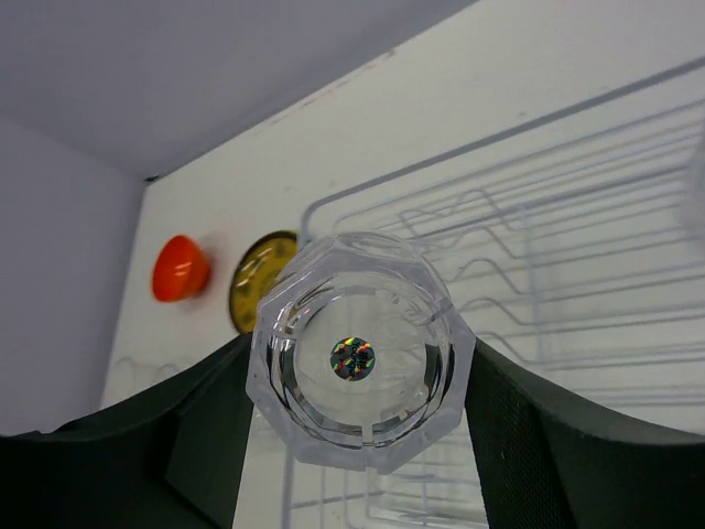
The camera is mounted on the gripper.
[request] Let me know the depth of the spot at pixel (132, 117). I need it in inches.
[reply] 31.5
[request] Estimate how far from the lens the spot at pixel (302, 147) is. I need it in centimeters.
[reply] 65.7
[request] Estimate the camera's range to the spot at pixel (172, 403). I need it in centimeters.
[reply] 7.9
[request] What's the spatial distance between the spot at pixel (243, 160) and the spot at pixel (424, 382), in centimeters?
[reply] 70.3
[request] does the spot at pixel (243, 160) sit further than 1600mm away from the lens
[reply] No
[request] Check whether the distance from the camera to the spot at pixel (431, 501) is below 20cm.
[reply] No
